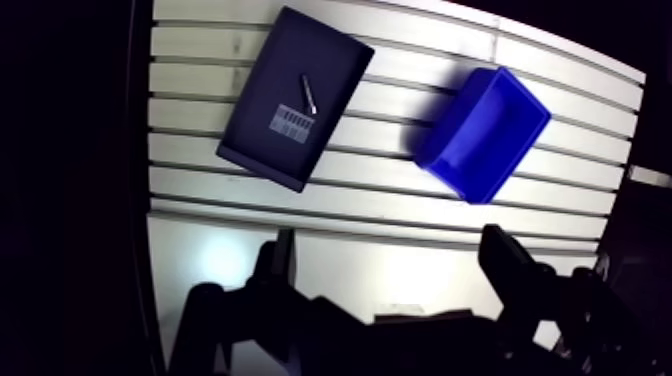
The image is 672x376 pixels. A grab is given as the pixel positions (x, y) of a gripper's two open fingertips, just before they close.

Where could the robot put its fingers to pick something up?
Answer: [[499, 95], [507, 60]]

